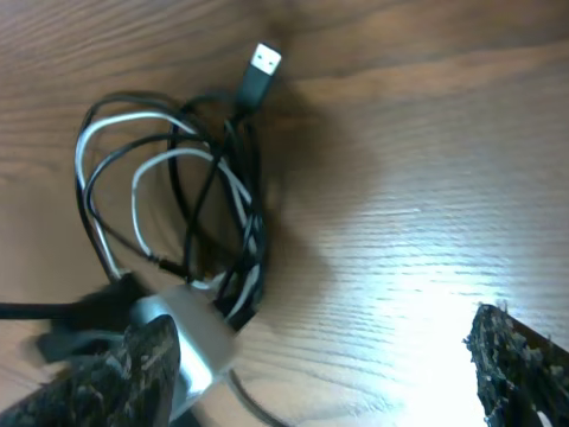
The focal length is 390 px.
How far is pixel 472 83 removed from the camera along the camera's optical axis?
6.74 inches

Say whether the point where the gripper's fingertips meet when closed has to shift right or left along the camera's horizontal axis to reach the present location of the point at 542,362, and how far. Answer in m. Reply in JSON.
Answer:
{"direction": "right", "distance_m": 0.038}

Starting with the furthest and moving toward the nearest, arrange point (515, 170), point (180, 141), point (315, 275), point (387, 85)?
point (180, 141) → point (315, 275) → point (387, 85) → point (515, 170)

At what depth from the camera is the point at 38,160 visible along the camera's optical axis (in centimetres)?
38.4

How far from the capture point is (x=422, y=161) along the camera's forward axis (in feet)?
0.631

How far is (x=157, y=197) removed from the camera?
1.006 ft

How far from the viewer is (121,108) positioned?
303 millimetres

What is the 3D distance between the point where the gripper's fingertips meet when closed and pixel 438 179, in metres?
0.129

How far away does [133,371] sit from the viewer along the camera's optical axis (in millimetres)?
77

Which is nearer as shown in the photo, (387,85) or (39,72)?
(387,85)

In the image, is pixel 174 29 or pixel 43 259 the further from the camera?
pixel 43 259

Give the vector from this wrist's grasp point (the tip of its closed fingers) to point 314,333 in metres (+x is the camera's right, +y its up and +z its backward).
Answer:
(0.013, -0.046, -0.163)

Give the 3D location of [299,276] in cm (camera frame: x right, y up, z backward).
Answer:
(1.0, -4.2, -25.2)

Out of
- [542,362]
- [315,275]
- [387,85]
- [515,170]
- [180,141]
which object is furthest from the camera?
[180,141]

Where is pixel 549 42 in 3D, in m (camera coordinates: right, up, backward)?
(0.112, 0.072, -0.152)

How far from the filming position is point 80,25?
0.304 metres

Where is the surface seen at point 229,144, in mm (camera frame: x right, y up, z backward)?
(-35, 44, -250)

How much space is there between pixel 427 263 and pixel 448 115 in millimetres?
79

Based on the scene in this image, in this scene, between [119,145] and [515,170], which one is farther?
[119,145]

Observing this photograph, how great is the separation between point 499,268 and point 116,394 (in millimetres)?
178

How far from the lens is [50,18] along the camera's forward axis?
0.320 metres

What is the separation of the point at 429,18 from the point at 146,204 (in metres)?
0.242

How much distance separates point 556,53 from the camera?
0.497 ft

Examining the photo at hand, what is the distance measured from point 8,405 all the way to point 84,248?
389mm

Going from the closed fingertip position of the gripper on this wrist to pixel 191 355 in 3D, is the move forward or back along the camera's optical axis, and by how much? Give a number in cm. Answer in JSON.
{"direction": "forward", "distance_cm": 5.8}

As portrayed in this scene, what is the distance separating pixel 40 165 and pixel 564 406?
433 mm

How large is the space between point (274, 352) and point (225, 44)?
0.694 ft
